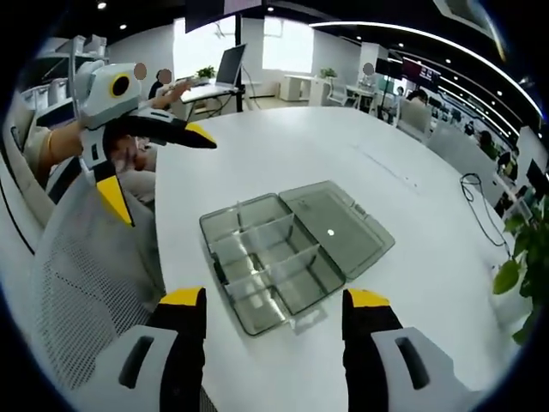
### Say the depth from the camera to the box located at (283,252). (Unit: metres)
0.244m from the camera.

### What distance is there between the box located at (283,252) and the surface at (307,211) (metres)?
~0.071m

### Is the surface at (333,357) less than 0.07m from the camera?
no

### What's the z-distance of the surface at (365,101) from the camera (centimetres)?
Its depth is about 303.1cm.

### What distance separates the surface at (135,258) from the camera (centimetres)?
Estimated at 20.2cm.

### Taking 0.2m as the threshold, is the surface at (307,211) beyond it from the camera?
yes

